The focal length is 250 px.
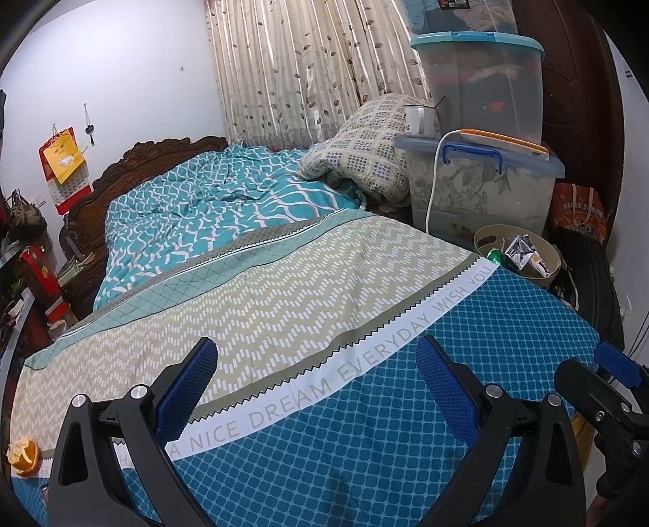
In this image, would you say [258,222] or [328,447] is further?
[258,222]

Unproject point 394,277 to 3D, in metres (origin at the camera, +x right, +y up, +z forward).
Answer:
(0.122, -0.009, 0.389)

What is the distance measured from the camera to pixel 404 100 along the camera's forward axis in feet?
2.682

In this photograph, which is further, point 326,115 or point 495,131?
point 326,115

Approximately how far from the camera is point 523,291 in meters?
0.284

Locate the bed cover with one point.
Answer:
[507,324]

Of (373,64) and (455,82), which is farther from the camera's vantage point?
(373,64)

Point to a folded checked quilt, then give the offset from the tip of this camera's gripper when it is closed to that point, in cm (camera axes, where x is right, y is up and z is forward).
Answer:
[365, 150], offset (14.3, 40.2, 54.9)

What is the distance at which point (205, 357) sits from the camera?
0.095 metres

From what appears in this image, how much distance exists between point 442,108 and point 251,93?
5.921 ft

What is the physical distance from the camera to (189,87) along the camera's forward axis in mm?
1628

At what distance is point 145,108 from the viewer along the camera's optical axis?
1.421m

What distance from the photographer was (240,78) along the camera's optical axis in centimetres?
161.4

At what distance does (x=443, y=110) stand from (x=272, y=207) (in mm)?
596

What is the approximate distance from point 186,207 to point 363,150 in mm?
1004

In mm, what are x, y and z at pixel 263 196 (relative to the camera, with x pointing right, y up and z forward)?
(-237, 326, 1019)

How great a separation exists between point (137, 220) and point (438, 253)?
1.671 meters

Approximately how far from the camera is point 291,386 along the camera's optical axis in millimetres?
256

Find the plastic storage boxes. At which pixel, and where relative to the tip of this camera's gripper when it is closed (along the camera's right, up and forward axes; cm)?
(479, 191), offset (39.3, 23.3, 36.1)

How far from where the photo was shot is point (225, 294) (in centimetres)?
44.3
